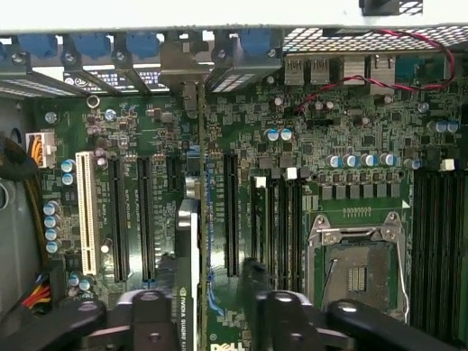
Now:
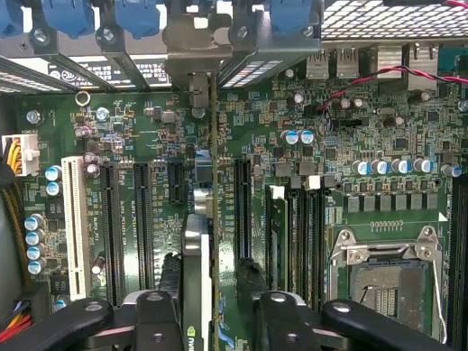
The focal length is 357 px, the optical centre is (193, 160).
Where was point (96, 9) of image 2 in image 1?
[111, 37]
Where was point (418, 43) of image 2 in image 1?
[378, 55]
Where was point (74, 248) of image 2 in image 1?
[86, 230]
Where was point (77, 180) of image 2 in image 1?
[88, 171]
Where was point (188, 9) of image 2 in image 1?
[180, 36]
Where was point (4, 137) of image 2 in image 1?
[27, 135]
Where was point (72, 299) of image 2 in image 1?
[84, 274]
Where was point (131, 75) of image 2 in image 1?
[135, 82]
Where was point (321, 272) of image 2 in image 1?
[299, 251]
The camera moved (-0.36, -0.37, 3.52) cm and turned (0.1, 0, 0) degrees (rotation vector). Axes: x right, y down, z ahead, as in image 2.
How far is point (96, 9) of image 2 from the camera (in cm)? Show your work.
Match in image 1: (111, 37)
Lens distortion: small
Without the rotation = (111, 37) rotated by (-0.1, 0, 0) degrees = (111, 38)
Disparity in y = 38 - 9 = 29 px
Pixels from centre = 38 - 160 = -122 px
Depth = (focal length * move down - pixels from centre * move ahead) / disparity = (357 * (-0.37) - (-122) * 3.52) / 29 = (-132.09 - (-429.44)) / 29 = 297.35 / 29 = 10.3 cm
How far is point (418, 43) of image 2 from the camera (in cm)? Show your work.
Match in image 1: (378, 55)
Lens distortion: small
Without the rotation = (378, 55) rotated by (-0.1, 0, 0) degrees = (378, 56)
Disparity in x = 378 - 418 = -40 px
Pixels from centre = 378 - 193 = 185 px
Depth = (focal length * move right - pixels from centre * move ahead) / disparity = (357 * (-0.36) - 185 * 3.52) / (-40) = (-128.52 - 651.2) / (-40) = -779.72 / (-40) = 19.5 cm
